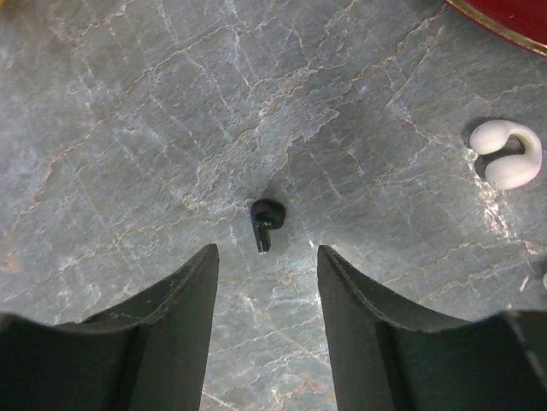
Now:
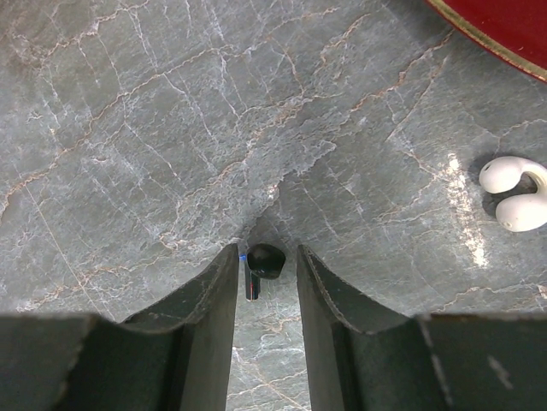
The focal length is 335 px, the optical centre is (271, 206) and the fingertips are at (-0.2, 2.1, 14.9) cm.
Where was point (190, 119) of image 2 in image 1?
[208, 91]
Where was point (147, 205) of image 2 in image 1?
[171, 170]
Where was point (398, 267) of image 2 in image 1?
[396, 225]
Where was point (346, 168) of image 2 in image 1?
[348, 133]
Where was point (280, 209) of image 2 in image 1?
[289, 172]
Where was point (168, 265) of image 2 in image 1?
[190, 224]
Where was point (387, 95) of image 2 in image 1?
[386, 65]
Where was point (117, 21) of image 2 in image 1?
[142, 2]
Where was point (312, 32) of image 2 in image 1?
[317, 7]
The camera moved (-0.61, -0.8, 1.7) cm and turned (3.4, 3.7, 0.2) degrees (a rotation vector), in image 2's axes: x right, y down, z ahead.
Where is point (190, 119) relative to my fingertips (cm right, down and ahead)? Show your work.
Match in image 1: (208, 91)
Lens distortion: small
With the camera's turn undone = (208, 91) rotated by (-3.4, -3.7, -0.2) degrees = (186, 112)
Parallax in y = 112 - 119 = -7 px, too small to triangulate
Depth by eye ≈ 14.9 cm
Right of the camera = (x - centre x) * depth / focal length = (190 - 271) * 14.9 / 335 = -3.6 cm
Down from the camera = (y - centre y) * depth / focal length = (119 - 206) * 14.9 / 335 = -3.9 cm
From the fingertips = (right, down, depth) - fingertips = (-3.6, -3.9, 14.9) - (-0.2, 2.1, 14.9) = (-3.4, -6.0, 0.0) cm
Between the fingers? no
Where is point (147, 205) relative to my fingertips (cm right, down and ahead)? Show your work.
Match in image 1: (171, 170)
Lens distortion: small
With the camera's turn undone = (171, 170) rotated by (-3.4, -3.7, -0.2) degrees = (147, 190)
Parallax in y = 190 - 205 = -15 px
Pixels from centre = 190 - 206 = -16 px
Depth = (focal length * move down - pixels from centre * move ahead) / parallax = (335 * (-0.8) - (-16) * 1.7) / (-15) = (-268 - (-27.2)) / (-15) = -240.8 / (-15) = 16.1 cm
Right of the camera = (x - centre x) * depth / focal length = (147 - 271) * 16.1 / 335 = -6.0 cm
Down from the camera = (y - centre y) * depth / focal length = (205 - 206) * 16.1 / 335 = 0.0 cm
From the fingertips = (right, down, depth) - fingertips = (-6.0, 0.0, 16.1) - (-0.2, 2.1, 14.9) = (-5.8, -2.1, 1.2) cm
Between the fingers? no
